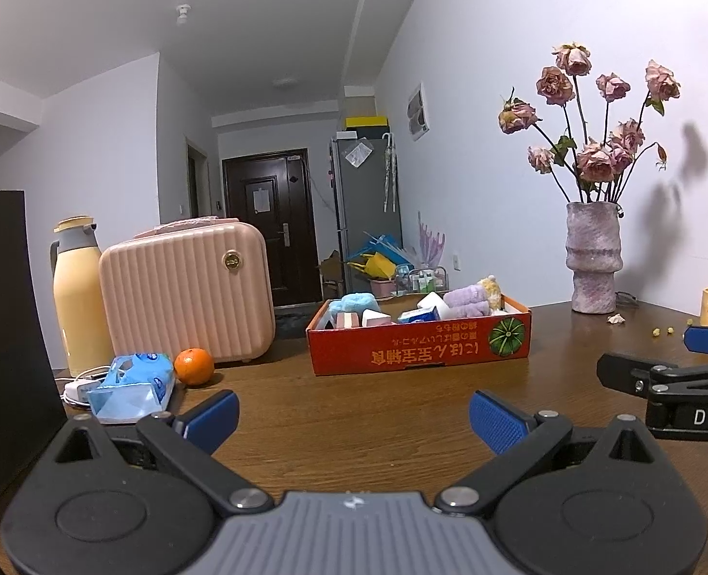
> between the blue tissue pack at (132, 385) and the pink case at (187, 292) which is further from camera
The pink case is further.
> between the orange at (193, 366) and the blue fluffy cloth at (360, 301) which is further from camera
The blue fluffy cloth is further.
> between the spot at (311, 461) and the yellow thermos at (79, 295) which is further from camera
The yellow thermos at (79, 295) is further.
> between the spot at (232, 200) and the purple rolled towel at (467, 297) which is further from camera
The spot at (232, 200) is further.
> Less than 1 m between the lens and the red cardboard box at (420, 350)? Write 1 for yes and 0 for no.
1
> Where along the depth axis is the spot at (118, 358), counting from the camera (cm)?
Close to 45.8 cm.
